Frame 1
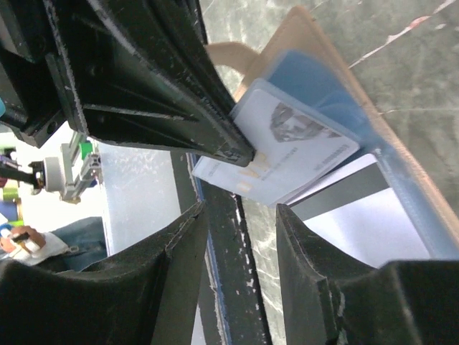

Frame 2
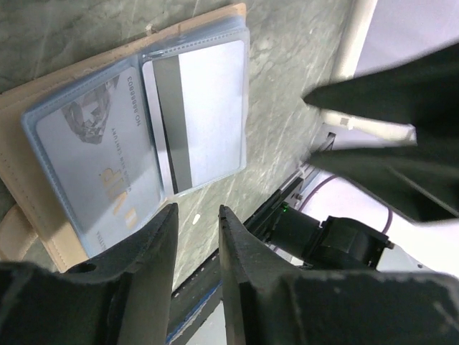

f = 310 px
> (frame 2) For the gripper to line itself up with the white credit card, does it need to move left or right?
Left
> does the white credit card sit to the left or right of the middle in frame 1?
Right
